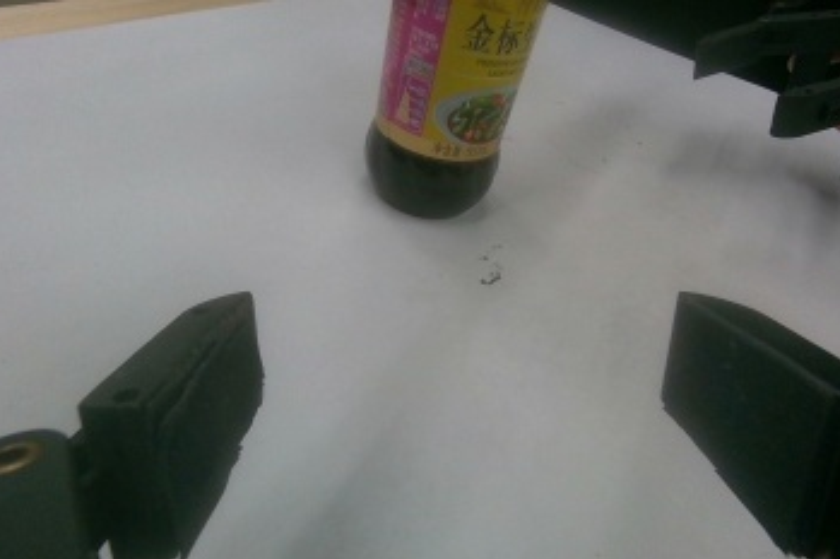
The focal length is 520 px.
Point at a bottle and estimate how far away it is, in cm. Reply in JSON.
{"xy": [458, 42], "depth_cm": 19.4}
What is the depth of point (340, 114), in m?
0.312
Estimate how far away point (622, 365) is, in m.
0.212
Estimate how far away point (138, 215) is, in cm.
22.1
